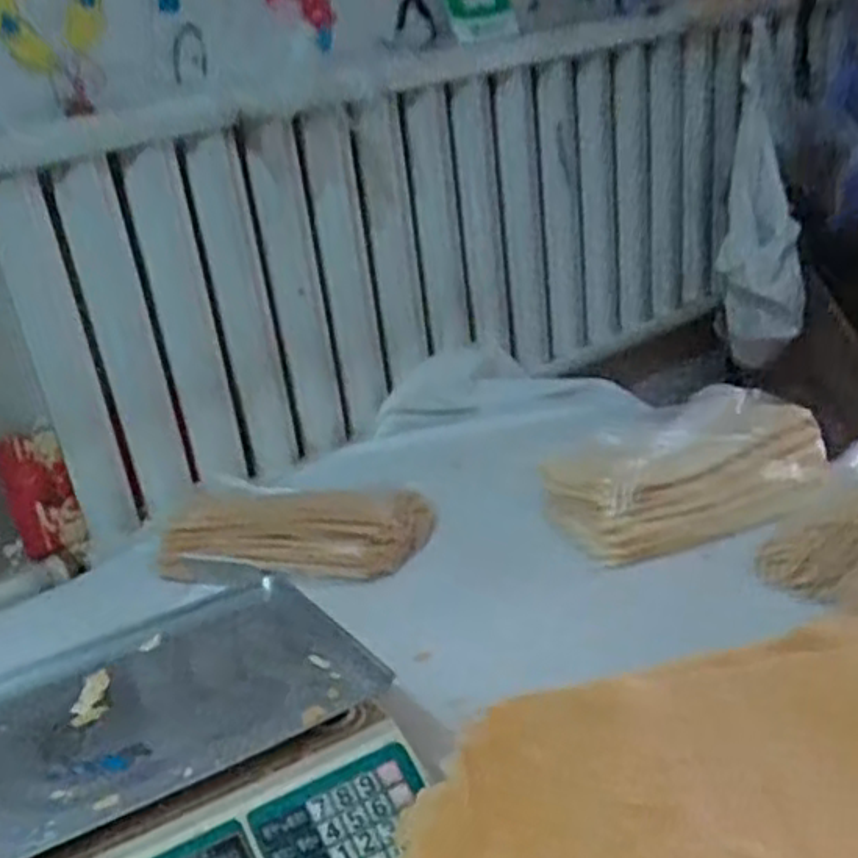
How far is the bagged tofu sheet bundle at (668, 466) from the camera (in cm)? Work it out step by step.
Opposite edges: (562, 531), (816, 421)
Actual size ≈ 30.5 cm
Apparent size = sqrt((816 - 562)^2 + (531 - 421)^2) = 277 px
Focal length ≈ 940 px
Depth = focal length * actual size / apparent size = 940 * 30.5 / 277 = 103.5 cm
